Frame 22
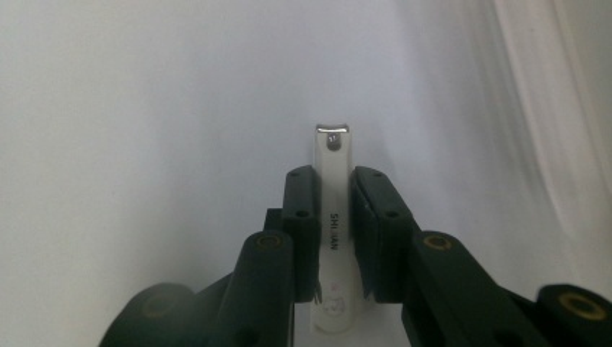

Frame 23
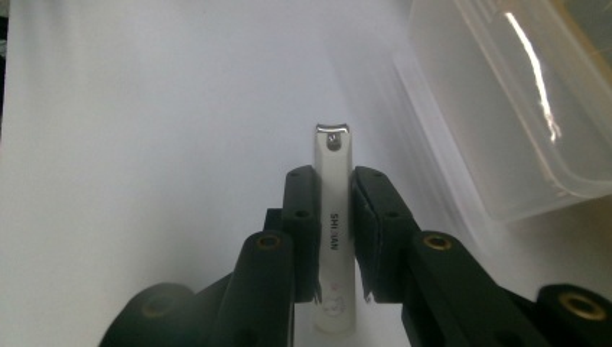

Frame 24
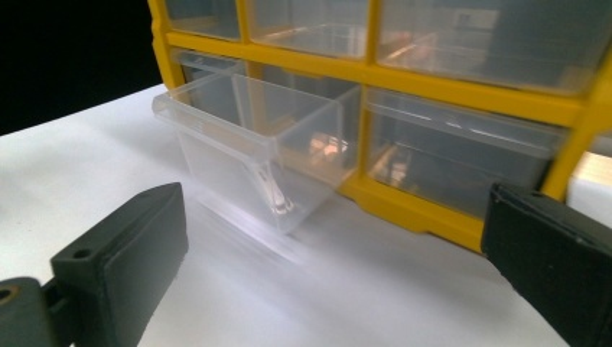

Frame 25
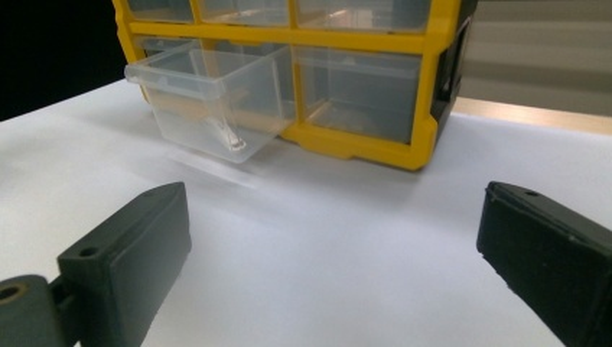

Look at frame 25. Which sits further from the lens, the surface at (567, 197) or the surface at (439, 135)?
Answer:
the surface at (439, 135)
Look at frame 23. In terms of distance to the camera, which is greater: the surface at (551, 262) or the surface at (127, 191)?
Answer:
The surface at (127, 191) is more distant.
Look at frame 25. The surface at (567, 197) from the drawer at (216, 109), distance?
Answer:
About 29.1 cm.
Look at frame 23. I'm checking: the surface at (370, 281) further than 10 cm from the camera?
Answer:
no
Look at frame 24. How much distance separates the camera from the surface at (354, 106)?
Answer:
I'd say 22.5 cm.
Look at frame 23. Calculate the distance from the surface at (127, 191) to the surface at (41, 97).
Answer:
10.2 cm
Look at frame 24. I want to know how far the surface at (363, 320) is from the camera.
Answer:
Roughly 19.0 cm from the viewpoint.
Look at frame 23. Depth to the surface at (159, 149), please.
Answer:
I'd say 19.1 cm.
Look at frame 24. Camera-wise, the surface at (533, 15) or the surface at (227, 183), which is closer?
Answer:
The surface at (533, 15) is nearer.
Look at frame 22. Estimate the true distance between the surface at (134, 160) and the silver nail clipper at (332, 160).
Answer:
Approximately 9.2 cm.
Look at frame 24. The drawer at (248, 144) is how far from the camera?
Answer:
17.6 cm from the camera.
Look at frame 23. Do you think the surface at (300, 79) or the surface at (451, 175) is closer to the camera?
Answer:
The nearer one is the surface at (451, 175).
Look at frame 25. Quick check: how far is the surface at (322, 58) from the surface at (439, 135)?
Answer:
I get 14.3 cm.
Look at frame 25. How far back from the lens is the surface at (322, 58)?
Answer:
I'd say 27.5 cm.
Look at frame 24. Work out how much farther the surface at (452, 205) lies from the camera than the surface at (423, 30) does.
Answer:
The surface at (452, 205) is 3.9 cm farther back.
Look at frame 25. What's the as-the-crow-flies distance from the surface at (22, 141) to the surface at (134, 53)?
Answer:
About 18.3 cm apart.
